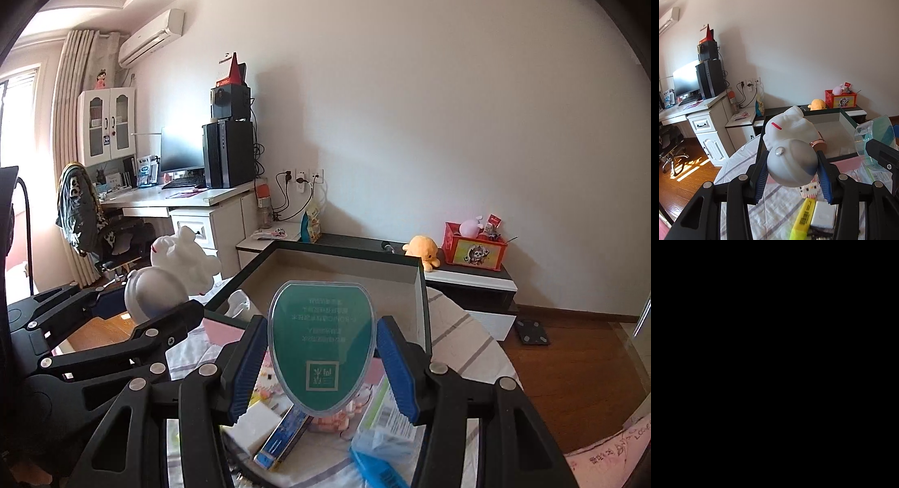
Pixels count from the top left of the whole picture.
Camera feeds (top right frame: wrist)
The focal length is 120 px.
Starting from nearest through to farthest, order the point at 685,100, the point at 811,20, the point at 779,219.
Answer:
the point at 779,219, the point at 811,20, the point at 685,100

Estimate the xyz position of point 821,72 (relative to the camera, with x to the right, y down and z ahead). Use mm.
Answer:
(476, -549, 1279)

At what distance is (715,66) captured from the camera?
106.6 centimetres

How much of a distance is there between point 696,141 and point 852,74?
2547mm

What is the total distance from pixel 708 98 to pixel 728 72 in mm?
415

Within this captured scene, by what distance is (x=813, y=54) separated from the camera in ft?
3.926

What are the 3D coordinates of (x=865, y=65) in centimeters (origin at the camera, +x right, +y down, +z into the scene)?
(108.0, -70.9, 118.4)

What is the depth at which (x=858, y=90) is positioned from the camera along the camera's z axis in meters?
1.334

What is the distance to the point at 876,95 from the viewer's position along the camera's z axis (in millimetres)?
1338

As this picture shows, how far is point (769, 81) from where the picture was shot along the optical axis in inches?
53.21

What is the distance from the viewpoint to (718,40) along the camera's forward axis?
1123 millimetres

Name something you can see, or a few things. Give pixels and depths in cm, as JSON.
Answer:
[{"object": "copper cup", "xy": [818, 145], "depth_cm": 29.0}, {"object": "tabletop", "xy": [734, 166], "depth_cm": 31.3}, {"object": "yellow marker", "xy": [802, 223], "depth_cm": 15.3}, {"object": "white toy", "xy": [792, 148], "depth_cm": 8.9}]

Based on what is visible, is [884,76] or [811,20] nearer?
[811,20]

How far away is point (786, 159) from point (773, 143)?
29mm

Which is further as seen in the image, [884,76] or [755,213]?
[884,76]

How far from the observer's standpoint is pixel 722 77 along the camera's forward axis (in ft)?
4.034

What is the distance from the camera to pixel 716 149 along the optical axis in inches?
44.18

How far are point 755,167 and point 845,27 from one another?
1.654 m
